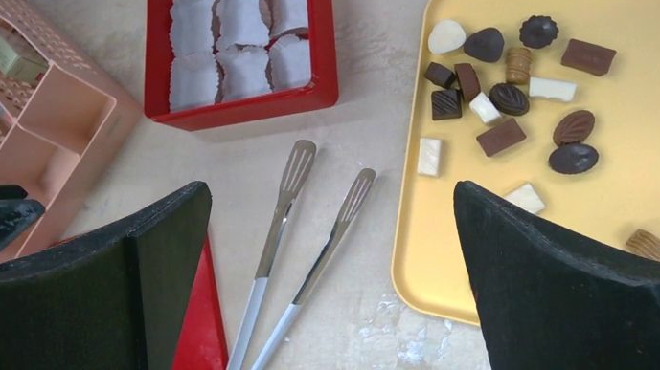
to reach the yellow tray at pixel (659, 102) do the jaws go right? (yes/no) yes
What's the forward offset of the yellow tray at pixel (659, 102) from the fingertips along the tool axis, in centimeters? 15.2
